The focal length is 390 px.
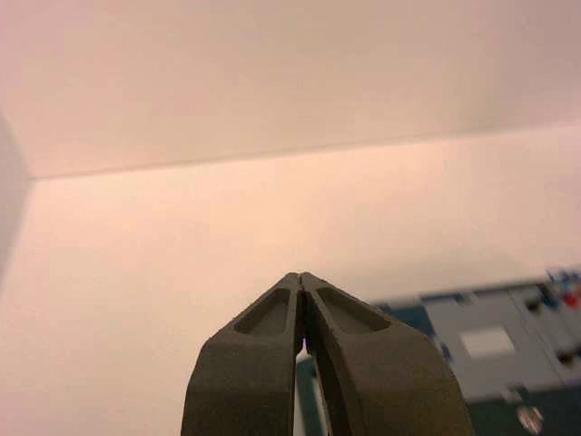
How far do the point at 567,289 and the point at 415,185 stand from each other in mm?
269

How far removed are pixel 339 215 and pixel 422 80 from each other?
0.26m

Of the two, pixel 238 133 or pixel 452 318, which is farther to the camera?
pixel 238 133

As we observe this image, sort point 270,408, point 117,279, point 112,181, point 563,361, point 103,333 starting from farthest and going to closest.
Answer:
1. point 112,181
2. point 117,279
3. point 103,333
4. point 563,361
5. point 270,408

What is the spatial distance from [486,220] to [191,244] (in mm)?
445

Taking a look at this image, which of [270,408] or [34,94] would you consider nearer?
[270,408]

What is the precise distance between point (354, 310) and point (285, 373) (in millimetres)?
36

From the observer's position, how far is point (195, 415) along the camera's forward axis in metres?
0.07

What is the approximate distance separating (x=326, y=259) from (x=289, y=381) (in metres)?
0.48

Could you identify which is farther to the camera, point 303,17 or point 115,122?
point 115,122

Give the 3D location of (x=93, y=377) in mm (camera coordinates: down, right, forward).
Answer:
(177, -218, 423)

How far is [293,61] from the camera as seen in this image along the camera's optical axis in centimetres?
56.8

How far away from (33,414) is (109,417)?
80 millimetres

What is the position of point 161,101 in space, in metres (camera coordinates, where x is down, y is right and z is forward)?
(-0.171, -0.190, 0.568)

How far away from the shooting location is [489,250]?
0.58 m

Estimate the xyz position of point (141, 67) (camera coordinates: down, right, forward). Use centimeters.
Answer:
(-20.5, -20.3, 52.5)

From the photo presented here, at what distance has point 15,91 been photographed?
1.675ft

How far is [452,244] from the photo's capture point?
1.900 feet

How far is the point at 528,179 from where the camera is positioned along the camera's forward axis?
67.9cm

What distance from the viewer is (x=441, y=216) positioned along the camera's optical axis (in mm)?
613

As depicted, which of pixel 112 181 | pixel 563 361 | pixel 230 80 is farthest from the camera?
pixel 112 181

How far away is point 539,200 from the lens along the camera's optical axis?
0.65 m

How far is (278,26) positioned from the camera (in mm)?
527
